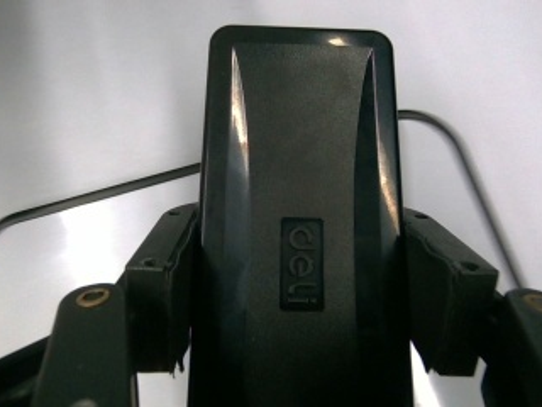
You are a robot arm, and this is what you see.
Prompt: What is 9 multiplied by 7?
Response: 9 multiplied by 7 is 63.

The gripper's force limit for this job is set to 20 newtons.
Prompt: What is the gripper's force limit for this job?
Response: The force limit is 20 newtons.

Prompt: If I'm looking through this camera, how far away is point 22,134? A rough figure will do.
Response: 0.12 metres from the camera.

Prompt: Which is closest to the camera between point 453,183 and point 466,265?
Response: Point 466,265 is closer to the camera.

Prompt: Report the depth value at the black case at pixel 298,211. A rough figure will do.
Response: Maybe 0.08 metres.

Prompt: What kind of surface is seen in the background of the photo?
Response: The background is a plain, pale, slightly shiny surface.

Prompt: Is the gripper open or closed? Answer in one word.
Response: Closed

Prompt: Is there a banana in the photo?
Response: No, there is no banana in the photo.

